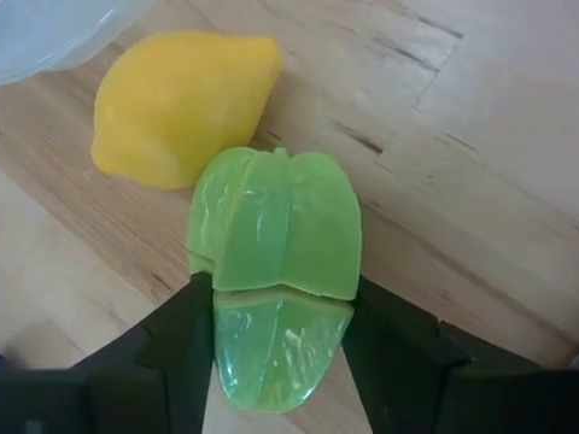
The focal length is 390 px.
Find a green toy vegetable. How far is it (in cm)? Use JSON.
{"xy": [274, 241], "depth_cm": 8.7}
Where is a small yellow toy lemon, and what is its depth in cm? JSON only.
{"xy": [187, 83], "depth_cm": 10.0}
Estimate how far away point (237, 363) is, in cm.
9.4
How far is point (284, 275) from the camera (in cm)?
8.8
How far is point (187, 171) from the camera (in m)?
0.11
